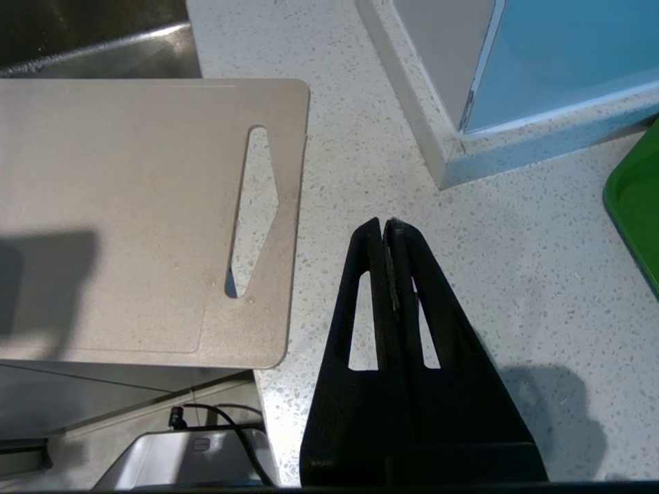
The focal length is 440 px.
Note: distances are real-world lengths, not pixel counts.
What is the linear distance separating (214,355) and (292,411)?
0.239 feet

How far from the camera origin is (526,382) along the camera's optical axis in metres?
0.311

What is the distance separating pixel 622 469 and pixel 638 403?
47mm

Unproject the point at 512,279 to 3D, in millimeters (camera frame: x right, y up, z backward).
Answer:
(143, -26, -341)

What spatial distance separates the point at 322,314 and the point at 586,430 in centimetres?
20.2

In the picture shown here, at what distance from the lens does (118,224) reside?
38.3cm

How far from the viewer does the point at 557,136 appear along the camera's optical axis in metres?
0.344

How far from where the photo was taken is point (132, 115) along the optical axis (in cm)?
42.3

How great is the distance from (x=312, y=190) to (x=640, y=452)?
30.9 centimetres

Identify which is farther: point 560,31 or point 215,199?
point 215,199

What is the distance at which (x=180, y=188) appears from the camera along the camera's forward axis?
39.2 centimetres

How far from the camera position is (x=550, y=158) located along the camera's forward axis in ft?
1.234

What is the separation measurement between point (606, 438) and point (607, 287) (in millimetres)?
111

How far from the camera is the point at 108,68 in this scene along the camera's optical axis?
29.07 inches

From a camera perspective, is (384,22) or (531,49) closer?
(531,49)

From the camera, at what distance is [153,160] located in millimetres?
404

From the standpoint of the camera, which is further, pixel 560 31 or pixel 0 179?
pixel 0 179

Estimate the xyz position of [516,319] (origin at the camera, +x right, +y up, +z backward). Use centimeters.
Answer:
(14.2, -5.5, -32.9)

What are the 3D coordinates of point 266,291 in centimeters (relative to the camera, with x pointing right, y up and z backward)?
(-4.9, -3.6, -35.2)

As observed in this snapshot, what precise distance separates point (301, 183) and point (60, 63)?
2.042 feet

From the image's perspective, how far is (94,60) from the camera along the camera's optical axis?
2.484 ft
